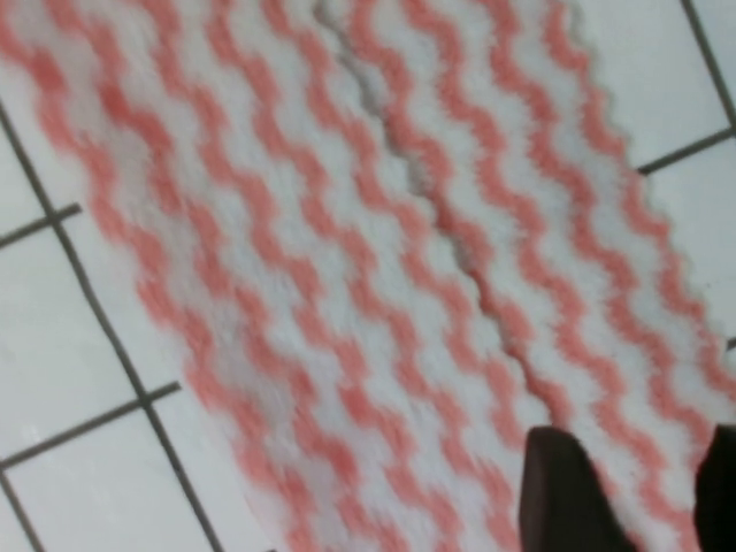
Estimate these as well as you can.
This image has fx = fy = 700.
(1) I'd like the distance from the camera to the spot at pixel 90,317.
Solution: ~0.163 m
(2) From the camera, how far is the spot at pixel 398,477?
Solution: ~0.176 m
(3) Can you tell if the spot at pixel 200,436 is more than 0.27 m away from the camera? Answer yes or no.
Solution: no
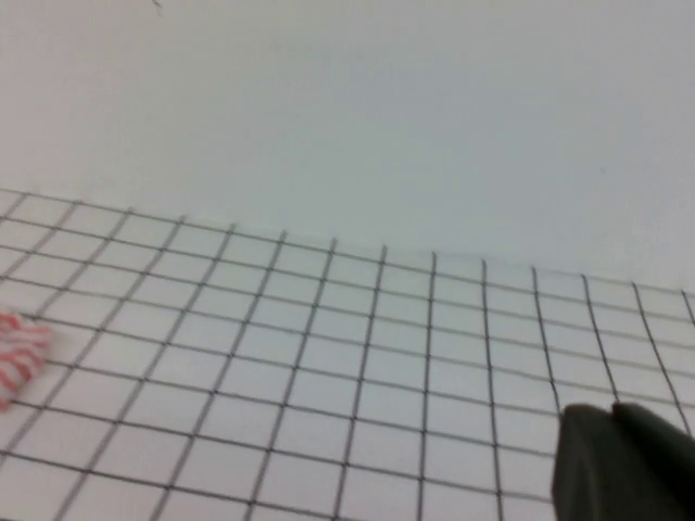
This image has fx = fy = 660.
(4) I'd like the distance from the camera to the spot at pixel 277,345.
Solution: ~0.479 m
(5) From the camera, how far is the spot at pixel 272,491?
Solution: ~0.379 m
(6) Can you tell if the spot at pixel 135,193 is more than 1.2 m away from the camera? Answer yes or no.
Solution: no
